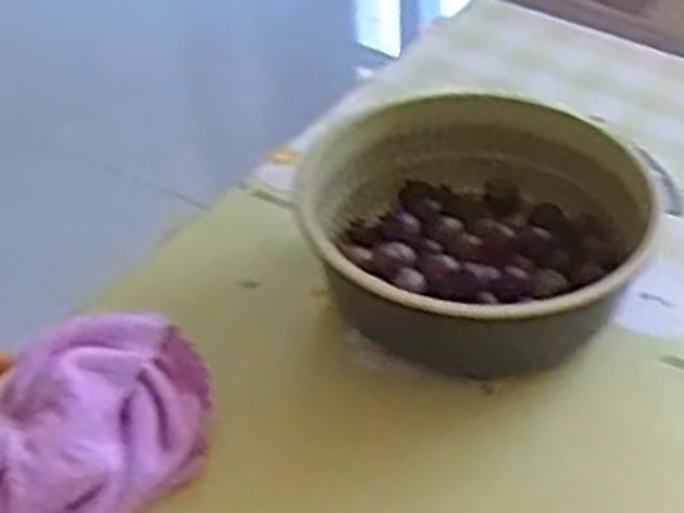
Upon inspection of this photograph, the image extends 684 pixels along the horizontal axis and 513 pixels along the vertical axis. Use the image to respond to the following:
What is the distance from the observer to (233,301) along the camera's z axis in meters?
0.75

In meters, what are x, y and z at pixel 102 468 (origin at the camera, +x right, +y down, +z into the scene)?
(-0.120, 0.109, 0.597)

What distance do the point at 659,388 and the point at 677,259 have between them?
11.7 centimetres

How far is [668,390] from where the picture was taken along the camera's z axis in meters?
0.68

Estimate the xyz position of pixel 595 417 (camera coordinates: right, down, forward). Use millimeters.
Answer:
(152, 96, 662)

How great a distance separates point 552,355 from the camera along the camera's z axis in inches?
27.44

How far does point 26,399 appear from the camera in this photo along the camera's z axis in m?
0.62

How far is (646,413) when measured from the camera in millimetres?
661

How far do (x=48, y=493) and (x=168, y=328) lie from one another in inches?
5.69

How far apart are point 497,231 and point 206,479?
253 millimetres

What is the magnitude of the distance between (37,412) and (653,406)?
13.68 inches

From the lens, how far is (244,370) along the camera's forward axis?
679 mm

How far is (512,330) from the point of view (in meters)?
0.69

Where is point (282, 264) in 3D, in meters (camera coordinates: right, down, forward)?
(-0.038, 0.006, 0.775)

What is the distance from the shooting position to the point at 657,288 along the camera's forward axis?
741 millimetres

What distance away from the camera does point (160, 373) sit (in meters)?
0.66

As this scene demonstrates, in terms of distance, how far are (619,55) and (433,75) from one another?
163mm
